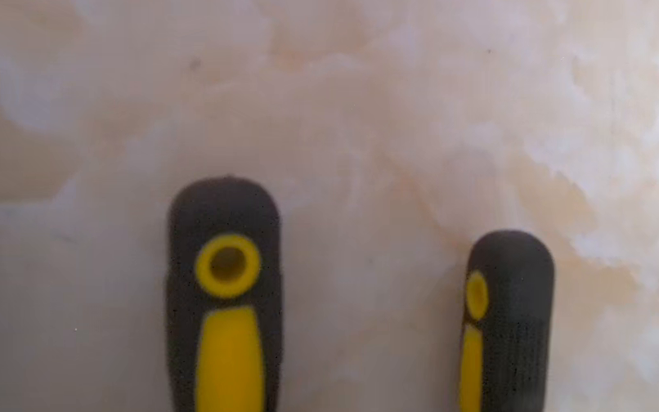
Work out how far the point at (106, 321) is from the camera's viewpoint. Answer in mm. No need to be exact. Number only. 98
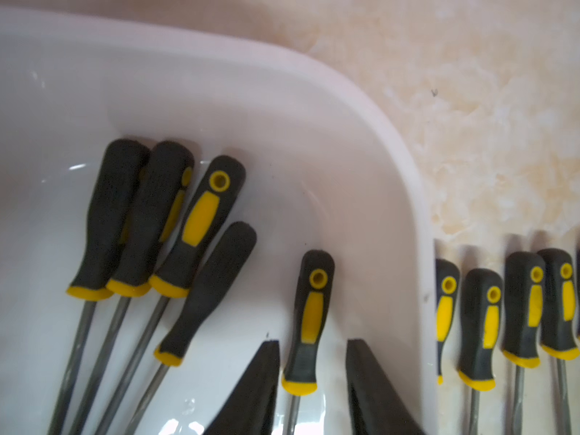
Work out how far the point at (45, 259) is from the camera's viewpoint. Answer in mm. No need to be exact. Number only. 117
